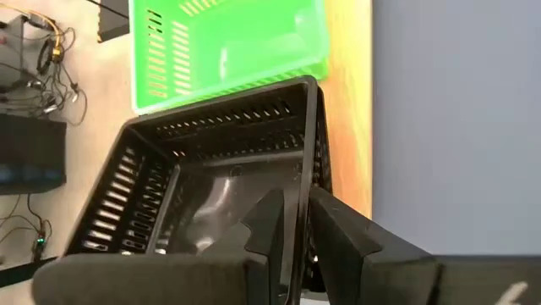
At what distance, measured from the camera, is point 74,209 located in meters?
1.785

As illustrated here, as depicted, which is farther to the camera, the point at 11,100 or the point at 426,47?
the point at 11,100

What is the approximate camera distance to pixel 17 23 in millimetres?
2051

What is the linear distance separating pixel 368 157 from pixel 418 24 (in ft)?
0.410

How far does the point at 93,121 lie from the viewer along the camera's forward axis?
1.764 metres

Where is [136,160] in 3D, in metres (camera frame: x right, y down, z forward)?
(-0.097, 0.004, 0.194)

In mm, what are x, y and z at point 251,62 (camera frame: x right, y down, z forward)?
(-21, -91, 267)

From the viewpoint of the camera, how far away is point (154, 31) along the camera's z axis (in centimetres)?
25.3

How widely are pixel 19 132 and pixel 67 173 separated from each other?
354 mm

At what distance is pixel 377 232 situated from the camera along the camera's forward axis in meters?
0.068

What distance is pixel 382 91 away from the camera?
0.234 m

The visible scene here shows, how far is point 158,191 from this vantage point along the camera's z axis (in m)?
0.199

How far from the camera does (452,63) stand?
21.2cm

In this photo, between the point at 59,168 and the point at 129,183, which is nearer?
the point at 129,183

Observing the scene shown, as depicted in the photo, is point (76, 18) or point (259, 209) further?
point (76, 18)

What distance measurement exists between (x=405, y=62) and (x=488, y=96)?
0.065m

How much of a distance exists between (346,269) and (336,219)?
0.044 feet
